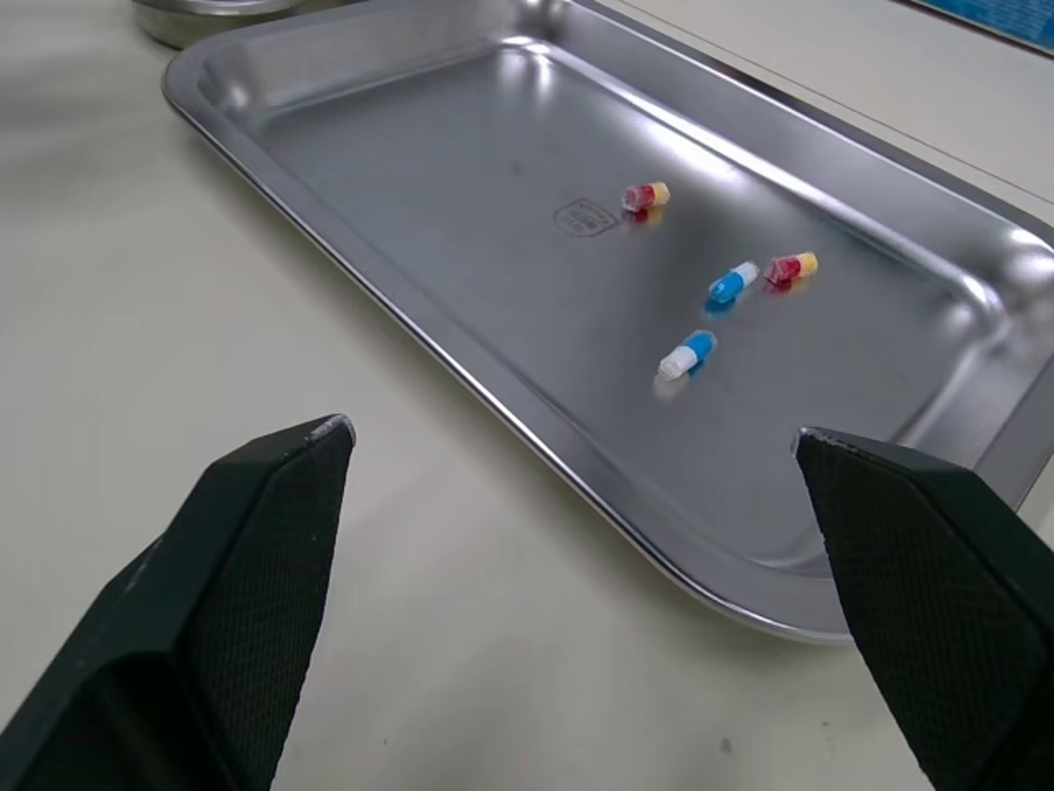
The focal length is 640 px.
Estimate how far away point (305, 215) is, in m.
0.191
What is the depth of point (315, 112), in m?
0.263
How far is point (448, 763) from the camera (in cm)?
12.2
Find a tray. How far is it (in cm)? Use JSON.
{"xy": [455, 144], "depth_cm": 26.0}
